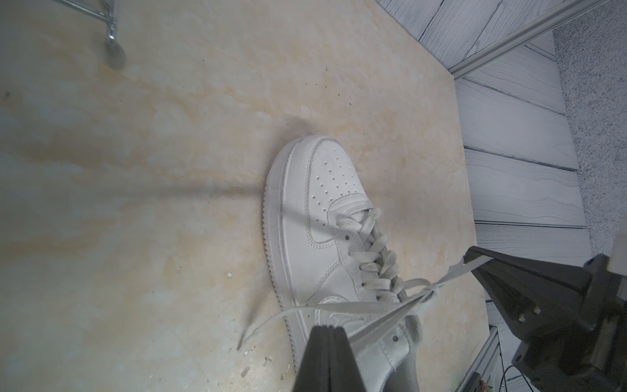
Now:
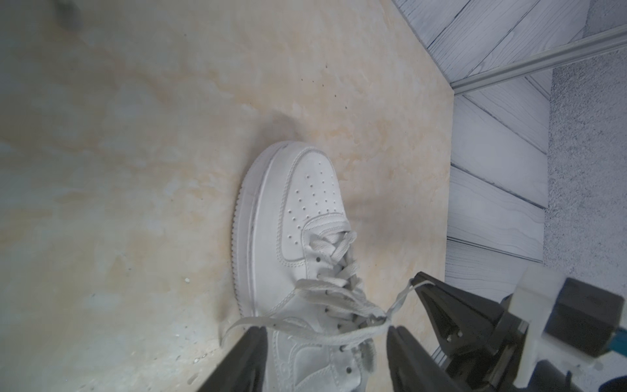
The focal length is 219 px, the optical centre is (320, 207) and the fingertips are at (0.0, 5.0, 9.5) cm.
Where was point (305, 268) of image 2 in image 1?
[335, 247]
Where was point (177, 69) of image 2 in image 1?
[200, 89]
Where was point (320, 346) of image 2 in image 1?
[362, 319]
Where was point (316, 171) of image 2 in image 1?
[332, 157]
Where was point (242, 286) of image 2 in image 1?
[278, 277]
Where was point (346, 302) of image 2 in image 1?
[381, 275]
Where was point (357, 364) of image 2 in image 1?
[402, 332]
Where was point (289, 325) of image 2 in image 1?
[329, 304]
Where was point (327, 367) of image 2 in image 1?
[374, 341]
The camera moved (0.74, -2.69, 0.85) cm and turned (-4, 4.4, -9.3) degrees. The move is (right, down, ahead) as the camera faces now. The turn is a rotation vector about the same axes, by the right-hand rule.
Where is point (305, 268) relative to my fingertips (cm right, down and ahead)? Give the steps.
In image 1: (335, 247)
Lens distortion: small
With the camera's turn undone = (335, 247) rotated by (4, -4.4, 9.3) degrees = (313, 232)
Disparity in y = 232 - 268 = -36 px
Pixels from centre = 232 - 207 = 25 px
Depth = (focal length * move down - pixels from centre * move ahead) / disparity = (219 * (-2.69) - 25 * 0.85) / (-36) = (-589.11 - 21.25) / (-36) = -610.36 / (-36) = 17.0 cm
Right of the camera ≈ -1.2 cm
Down from the camera ≈ 4.4 cm
From the fingertips = (right, down, depth) - fingertips = (-1.2, 4.4, 17.0) - (0.0, 5.0, 9.5) = (-1.2, -0.6, 7.5) cm
Between the fingers? no
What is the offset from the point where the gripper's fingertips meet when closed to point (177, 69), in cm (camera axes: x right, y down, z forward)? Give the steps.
In image 1: (200, 89)
Lens distortion: small
With the camera's turn undone = (200, 89) rotated by (4, -4.4, 9.3) degrees = (195, 41)
Disparity in y = 41 - 69 = -28 px
Pixels from centre = 41 - 207 = -166 px
Depth = (focal length * move down - pixels from centre * move ahead) / disparity = (219 * (-2.69) - (-166) * 0.85) / (-28) = (-589.11 - (-141.1)) / (-28) = -448.01 / (-28) = 16.0 cm
Right of the camera ≈ -10.5 cm
Down from the camera ≈ -9.4 cm
From the fingertips = (right, down, depth) - fingertips = (-10.5, -9.4, 16.0) - (0.0, 5.0, 9.5) = (-10.5, -14.4, 6.5) cm
Between the fingers? no
